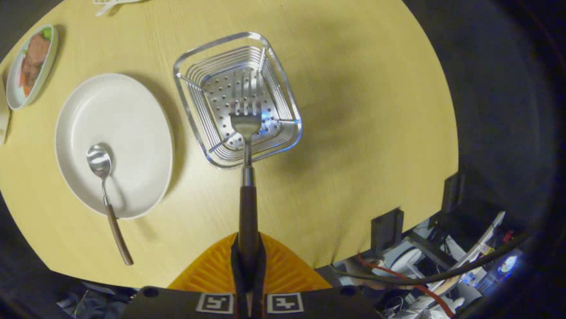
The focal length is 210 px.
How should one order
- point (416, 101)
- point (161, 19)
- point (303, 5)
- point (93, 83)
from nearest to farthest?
point (93, 83), point (161, 19), point (303, 5), point (416, 101)

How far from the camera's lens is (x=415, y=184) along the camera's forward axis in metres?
0.29

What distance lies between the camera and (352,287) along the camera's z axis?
68 mm

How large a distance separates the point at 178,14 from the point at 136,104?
0.528 feet

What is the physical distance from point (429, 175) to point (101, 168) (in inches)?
19.54

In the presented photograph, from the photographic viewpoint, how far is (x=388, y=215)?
28.6 cm

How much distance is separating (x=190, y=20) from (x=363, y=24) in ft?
0.84

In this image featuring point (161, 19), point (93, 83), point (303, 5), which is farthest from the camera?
point (303, 5)

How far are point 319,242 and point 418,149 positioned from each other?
222mm

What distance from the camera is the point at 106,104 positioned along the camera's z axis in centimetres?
19.6

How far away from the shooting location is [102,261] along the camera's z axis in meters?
0.24

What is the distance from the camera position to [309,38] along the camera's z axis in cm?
23.6

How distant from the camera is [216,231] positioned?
0.25 m

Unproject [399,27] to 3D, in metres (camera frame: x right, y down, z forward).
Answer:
(0.220, -0.260, 0.254)

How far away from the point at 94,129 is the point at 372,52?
415mm

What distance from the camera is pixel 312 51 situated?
0.24 m

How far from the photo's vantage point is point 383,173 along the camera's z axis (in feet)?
0.91

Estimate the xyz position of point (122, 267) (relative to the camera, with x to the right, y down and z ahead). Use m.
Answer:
(-0.276, 0.229, 0.246)

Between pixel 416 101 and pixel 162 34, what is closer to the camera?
pixel 162 34

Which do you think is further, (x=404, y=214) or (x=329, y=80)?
(x=404, y=214)

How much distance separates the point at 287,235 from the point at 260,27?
1.047 ft

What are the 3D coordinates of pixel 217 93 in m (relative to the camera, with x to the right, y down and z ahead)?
(-0.072, -0.086, 0.220)
